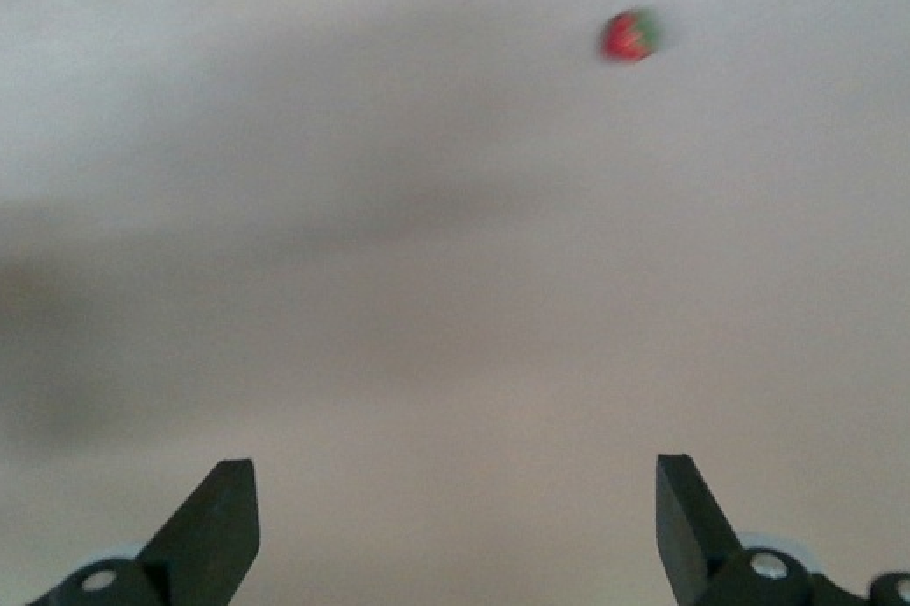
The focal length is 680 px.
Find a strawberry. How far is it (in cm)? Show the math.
Position in the image: (632, 32)
Opposite edges: (600, 35), (661, 35)
Apparent size = 661 - 600 = 61 px
Real size: about 4.0 cm
Distance = focal length * real size / apparent size = 680 * 4.0 / 61 = 44.6 cm
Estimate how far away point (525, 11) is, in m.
0.449
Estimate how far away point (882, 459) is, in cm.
54.6
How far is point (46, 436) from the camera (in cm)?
60.7
